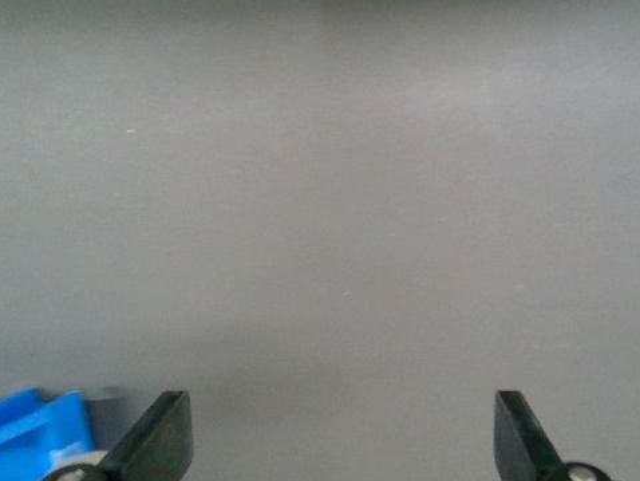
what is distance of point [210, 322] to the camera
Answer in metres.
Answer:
0.60
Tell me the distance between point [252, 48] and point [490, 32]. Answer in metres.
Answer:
0.26
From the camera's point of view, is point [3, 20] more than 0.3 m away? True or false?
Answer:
True
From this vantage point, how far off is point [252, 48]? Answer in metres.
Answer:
0.56
